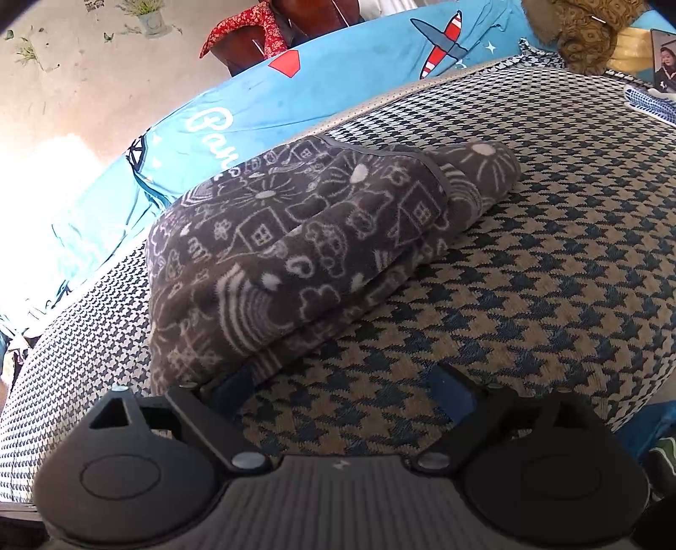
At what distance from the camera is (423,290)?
0.619 ft

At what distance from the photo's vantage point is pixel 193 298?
17.2cm

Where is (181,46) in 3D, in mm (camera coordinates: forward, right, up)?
(1085, -820, 1263)

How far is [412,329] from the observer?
0.573 feet

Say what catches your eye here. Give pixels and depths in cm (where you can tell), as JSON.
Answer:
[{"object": "brown patterned cloth", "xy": [587, 30]}, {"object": "bright blue sheet", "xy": [338, 80], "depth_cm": 47.0}, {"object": "red cloth", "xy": [273, 37], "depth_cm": 92.7}, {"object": "garment", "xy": [320, 250], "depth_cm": 16.3}]

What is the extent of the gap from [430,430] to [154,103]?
5.185 ft

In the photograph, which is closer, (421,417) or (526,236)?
(421,417)

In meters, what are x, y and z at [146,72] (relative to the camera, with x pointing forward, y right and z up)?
(0.974, -0.899, 1.010)

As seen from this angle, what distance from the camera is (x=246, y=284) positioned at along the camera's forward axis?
16.3cm

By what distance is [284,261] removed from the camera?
16.4cm

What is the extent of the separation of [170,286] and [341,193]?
132 millimetres

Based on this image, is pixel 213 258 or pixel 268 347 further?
pixel 213 258

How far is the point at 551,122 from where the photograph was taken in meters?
0.26

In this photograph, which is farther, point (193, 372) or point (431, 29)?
point (431, 29)

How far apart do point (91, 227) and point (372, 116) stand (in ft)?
1.95

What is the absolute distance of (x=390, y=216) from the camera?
0.16 m

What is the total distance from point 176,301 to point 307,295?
85 millimetres

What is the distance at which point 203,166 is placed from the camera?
1.632 ft
